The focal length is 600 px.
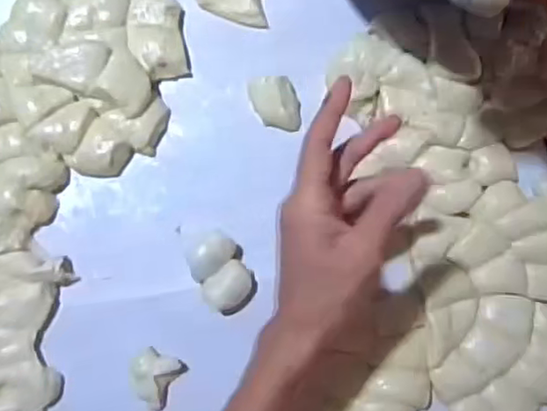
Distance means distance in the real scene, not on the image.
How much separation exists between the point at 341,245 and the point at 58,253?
0.830 feet

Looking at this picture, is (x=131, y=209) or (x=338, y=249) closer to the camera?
(x=338, y=249)

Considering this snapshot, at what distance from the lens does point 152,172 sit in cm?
50.5

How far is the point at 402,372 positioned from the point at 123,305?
0.757 feet

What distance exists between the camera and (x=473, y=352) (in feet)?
1.57

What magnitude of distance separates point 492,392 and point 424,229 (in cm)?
14.4

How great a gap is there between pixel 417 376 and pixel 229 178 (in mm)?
222

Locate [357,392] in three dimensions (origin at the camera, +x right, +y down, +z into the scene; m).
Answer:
(0.067, 0.148, 0.471)

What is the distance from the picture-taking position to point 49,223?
490 millimetres

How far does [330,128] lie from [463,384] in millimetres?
255

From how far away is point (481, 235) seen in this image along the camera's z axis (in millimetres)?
479

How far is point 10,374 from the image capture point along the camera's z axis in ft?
1.54

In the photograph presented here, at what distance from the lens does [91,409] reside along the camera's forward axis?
0.50 meters

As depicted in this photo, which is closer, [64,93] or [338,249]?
[338,249]

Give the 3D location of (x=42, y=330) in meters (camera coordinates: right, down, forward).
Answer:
(-0.175, 0.096, 0.480)

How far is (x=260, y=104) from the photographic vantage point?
0.50 meters

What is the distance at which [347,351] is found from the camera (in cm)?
47.1

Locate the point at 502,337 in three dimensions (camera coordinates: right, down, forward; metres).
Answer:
(0.187, 0.108, 0.476)

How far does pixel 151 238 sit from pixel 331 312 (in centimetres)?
20.9

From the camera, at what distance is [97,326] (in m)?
0.50

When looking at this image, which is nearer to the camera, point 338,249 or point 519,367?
point 338,249
